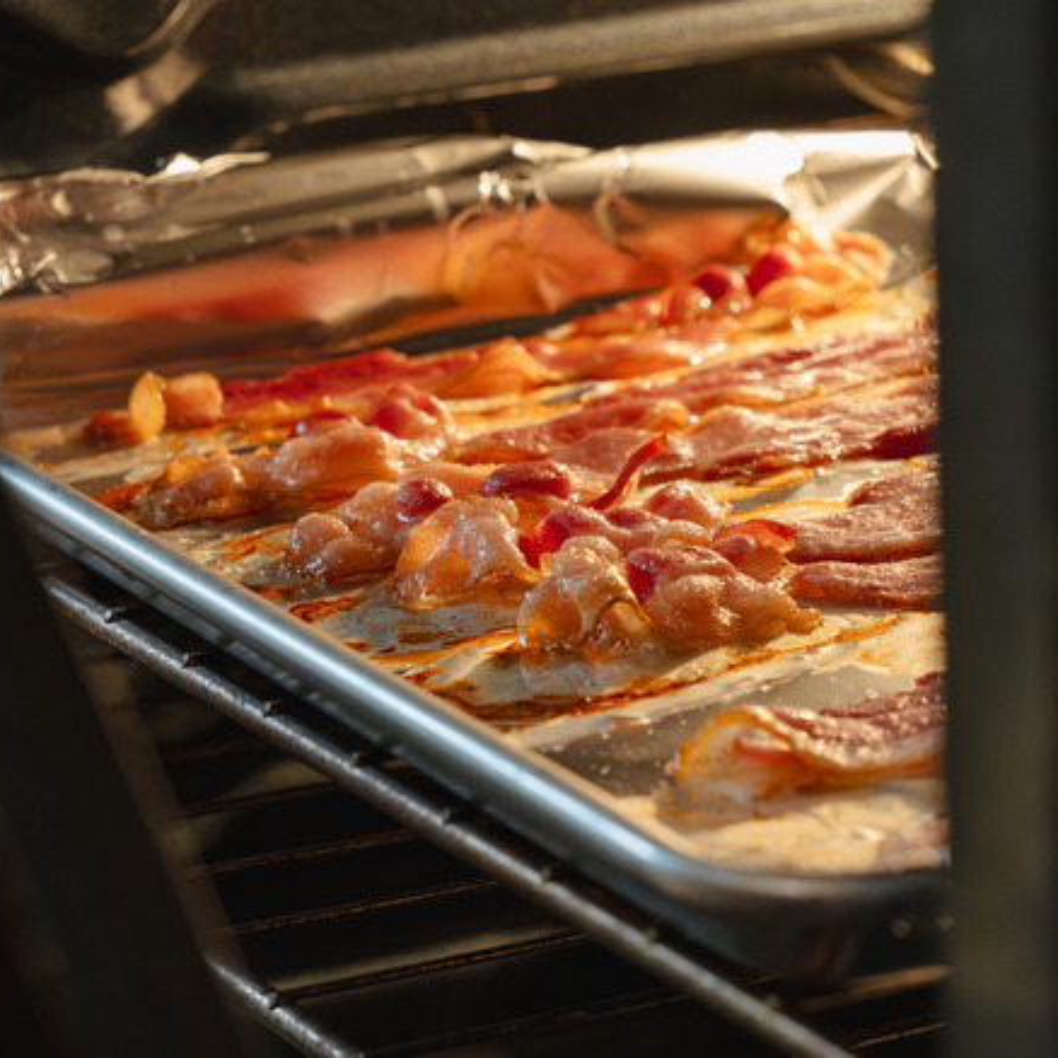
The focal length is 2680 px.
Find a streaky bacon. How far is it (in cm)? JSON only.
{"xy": [793, 373], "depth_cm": 92.8}
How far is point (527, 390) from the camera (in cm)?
96.7
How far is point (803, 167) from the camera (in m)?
1.073
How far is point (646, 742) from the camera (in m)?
0.682
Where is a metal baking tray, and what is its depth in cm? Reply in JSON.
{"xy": [375, 696], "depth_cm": 66.8}
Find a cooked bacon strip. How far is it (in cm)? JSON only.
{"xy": [745, 414], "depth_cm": 88.2}
